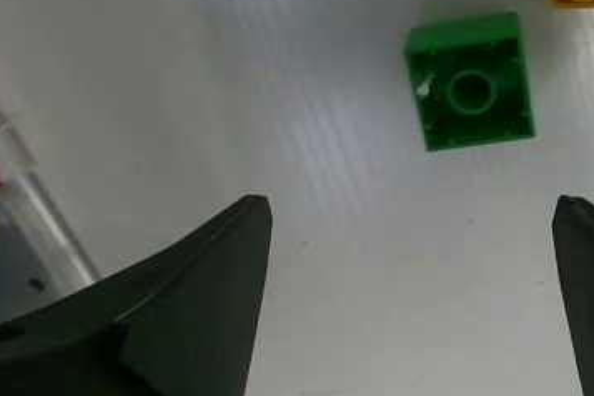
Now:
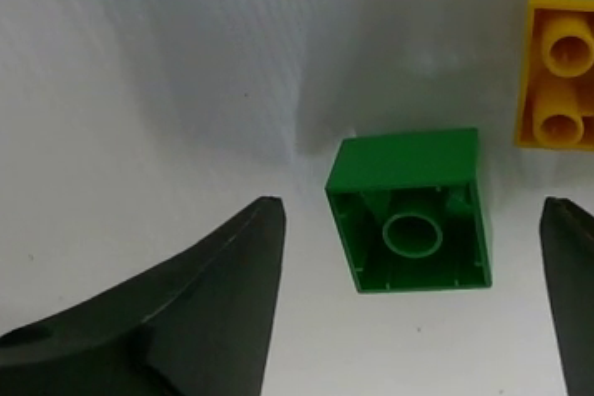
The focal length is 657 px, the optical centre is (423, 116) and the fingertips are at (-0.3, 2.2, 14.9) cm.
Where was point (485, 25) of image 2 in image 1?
out of view
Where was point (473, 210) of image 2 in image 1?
[519, 63]
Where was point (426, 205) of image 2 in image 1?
[483, 61]
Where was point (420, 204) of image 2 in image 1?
[478, 63]
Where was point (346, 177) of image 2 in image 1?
[421, 42]
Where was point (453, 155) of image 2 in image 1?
[502, 23]
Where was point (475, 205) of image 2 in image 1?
[521, 59]
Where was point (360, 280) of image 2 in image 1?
[428, 138]
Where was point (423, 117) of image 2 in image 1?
[476, 6]
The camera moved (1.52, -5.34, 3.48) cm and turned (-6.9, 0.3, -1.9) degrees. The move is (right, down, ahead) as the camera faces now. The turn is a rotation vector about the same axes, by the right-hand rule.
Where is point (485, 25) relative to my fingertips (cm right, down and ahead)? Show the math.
In image 1: out of view, so can't triangulate
Depth by eye ~ 13.7 cm
Right of the camera = (x - centre x) * depth / focal length = (485 - 423) * 13.7 / 657 = 1.3 cm
Down from the camera = (y - centre y) * depth / focal length = (25 - 116) * 13.7 / 657 = -1.9 cm
From the fingertips = (right, down, depth) - fingertips = (1.3, -1.9, 13.7) - (-0.3, 2.2, 14.9) = (1.6, -4.1, -1.2) cm
Between the fingers? no
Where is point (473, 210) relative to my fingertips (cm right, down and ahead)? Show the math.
In image 1: (519, 63)
Lens distortion: small
Without the rotation = (519, 63) rotated by (6.9, -0.3, 1.9) degrees = (520, -14)
Shift in y = -14 - 210 = -224 px
Pixels from centre = -14 - 116 = -130 px
Depth = (focal length * move down - pixels from centre * move ahead) / shift = (657 * (-5.34) - (-130) * 3.48) / (-224) = (-3508.38 - (-452.4)) / (-224) = -3055.98 / (-224) = 13.6 cm
Right of the camera = (x - centre x) * depth / focal length = (473 - 423) * 13.6 / 657 = 1.0 cm
Down from the camera = (y - centre y) * depth / focal length = (210 - 116) * 13.6 / 657 = 1.9 cm
From the fingertips = (right, down, depth) - fingertips = (1.0, 1.9, 13.6) - (-0.3, 2.2, 14.9) = (1.3, -0.3, -1.3) cm
Between the fingers? maybe
